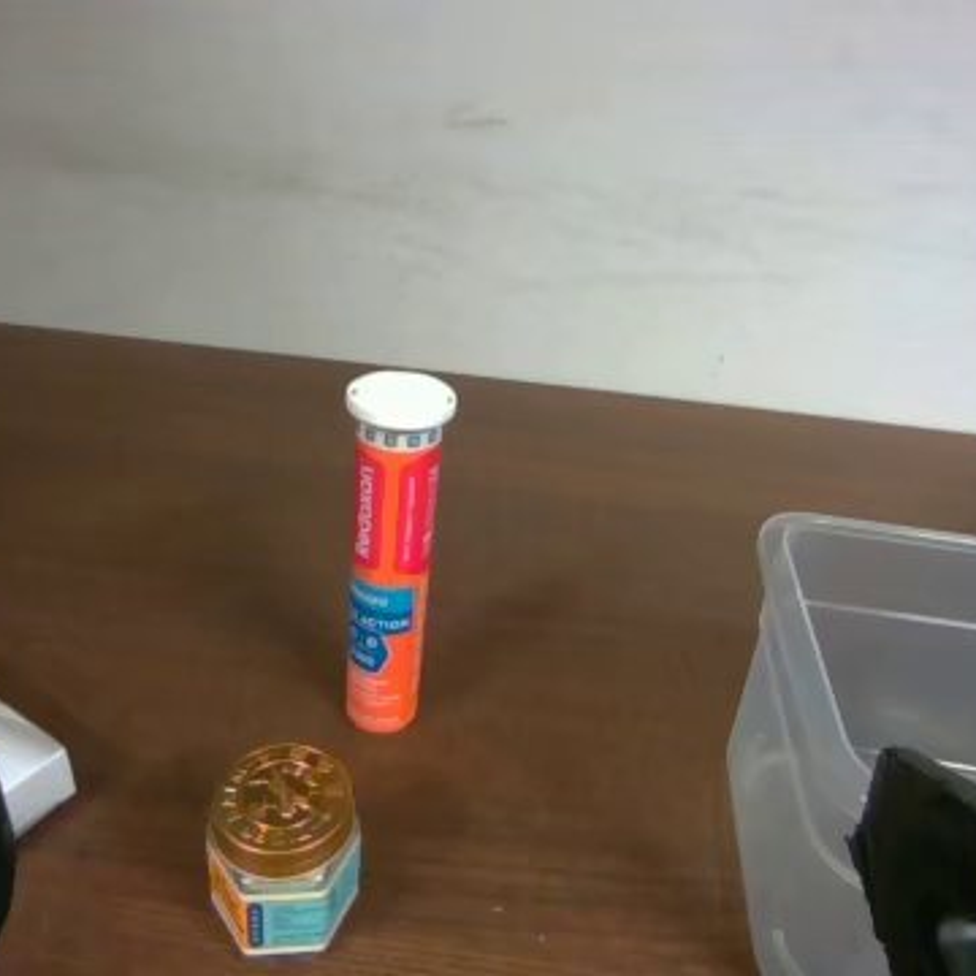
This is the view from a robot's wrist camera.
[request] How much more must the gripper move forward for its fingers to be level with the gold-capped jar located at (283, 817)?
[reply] 10.3 cm.
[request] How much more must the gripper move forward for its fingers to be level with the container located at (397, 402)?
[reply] 19.0 cm.
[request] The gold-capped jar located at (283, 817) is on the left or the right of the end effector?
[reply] Left, as far as I can tell.
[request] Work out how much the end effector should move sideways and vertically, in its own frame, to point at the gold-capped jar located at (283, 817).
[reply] The gripper should go 4.3 cm left and 11.2 cm down.
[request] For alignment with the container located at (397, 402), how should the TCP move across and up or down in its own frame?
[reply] In the gripper's frame, pointing the fingers straight at the container located at (397, 402) calls for a shift of 1.5 cm left and 2.5 cm down.
